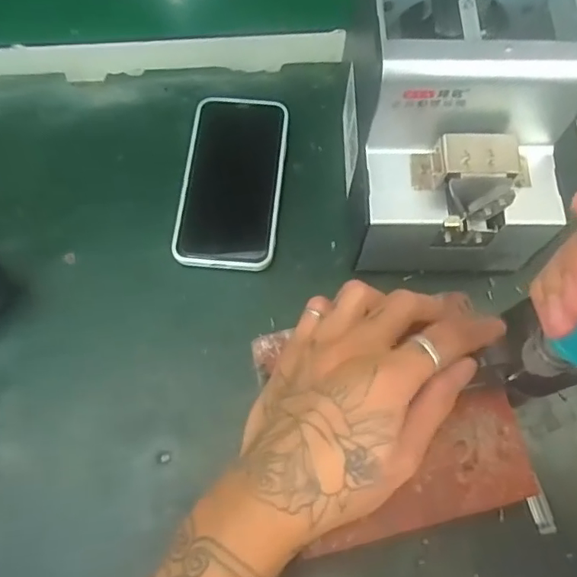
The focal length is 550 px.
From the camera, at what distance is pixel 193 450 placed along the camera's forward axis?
36.6 cm

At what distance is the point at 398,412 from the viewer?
27.4 centimetres

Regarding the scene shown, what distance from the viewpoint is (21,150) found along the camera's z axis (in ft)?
1.462

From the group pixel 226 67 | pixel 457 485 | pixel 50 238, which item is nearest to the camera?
pixel 457 485

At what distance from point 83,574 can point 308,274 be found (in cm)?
23.7

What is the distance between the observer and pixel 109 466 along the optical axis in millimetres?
355

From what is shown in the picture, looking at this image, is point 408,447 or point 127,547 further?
point 127,547

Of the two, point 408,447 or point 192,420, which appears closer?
point 408,447

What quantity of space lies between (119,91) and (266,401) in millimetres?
299

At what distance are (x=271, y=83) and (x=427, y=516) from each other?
1.143ft

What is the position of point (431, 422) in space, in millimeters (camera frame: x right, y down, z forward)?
(76, 71, 292)

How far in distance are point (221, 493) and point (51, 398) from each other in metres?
0.157

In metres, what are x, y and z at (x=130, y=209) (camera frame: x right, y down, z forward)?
(-0.120, -0.060, 0.421)

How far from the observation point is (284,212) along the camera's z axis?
42.8 centimetres

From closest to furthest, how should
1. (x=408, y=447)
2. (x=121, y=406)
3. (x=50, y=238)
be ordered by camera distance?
(x=408, y=447) < (x=121, y=406) < (x=50, y=238)

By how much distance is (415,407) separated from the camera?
284mm

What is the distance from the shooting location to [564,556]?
1.116 ft

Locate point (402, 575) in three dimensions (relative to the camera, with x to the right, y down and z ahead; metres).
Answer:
(0.069, 0.175, 0.337)

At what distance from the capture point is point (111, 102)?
1.493 feet

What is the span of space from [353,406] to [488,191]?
0.520ft

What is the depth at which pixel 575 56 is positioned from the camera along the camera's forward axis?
29.8 cm

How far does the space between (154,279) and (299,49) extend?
0.777ft
